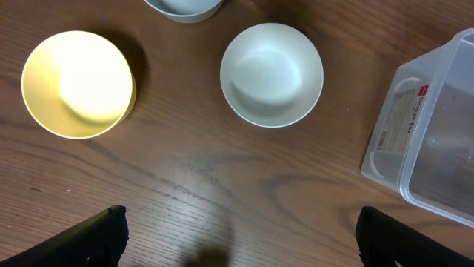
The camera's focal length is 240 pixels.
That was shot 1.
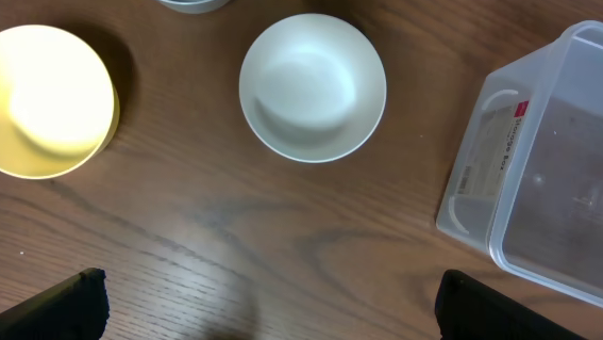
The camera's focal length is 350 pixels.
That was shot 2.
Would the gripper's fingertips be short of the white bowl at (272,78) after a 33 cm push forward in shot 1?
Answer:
nope
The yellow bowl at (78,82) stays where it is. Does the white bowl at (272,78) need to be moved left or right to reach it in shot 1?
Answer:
left
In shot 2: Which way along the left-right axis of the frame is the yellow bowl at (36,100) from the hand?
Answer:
left
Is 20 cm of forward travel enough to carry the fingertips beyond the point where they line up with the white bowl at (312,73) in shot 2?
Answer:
nope
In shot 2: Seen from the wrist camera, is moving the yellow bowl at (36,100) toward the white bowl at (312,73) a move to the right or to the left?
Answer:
right
